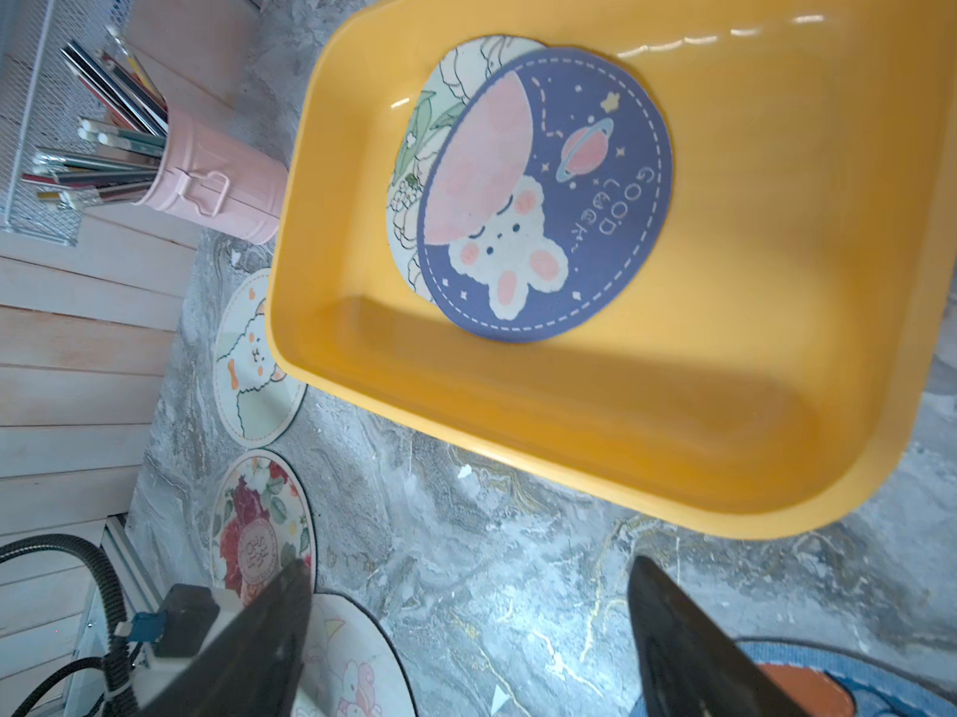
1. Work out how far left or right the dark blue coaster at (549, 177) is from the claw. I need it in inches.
Best guess: 1.7in to the right.
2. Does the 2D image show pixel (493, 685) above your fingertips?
No.
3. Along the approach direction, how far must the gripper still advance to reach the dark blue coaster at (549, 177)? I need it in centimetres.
Roughly 20.4cm ahead of the tips.
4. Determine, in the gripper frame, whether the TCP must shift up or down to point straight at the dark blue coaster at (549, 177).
Shift up.
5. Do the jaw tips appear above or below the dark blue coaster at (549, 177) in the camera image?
The jaw tips appear below the dark blue coaster at (549, 177) in the camera image.
